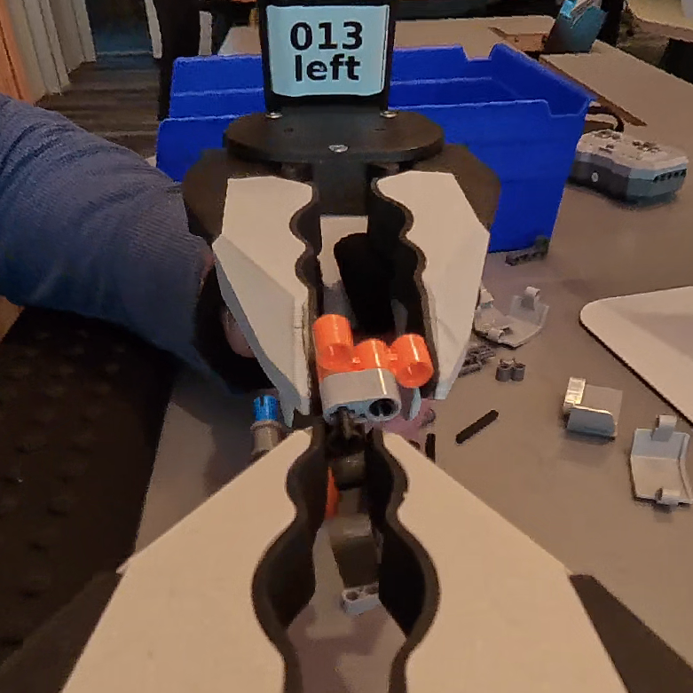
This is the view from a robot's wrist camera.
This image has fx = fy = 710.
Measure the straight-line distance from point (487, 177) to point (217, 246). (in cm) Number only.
8.9
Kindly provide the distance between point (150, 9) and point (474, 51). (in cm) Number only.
400.2
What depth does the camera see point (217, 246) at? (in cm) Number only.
19.3
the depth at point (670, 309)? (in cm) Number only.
46.3
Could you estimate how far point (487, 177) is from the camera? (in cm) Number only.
23.2
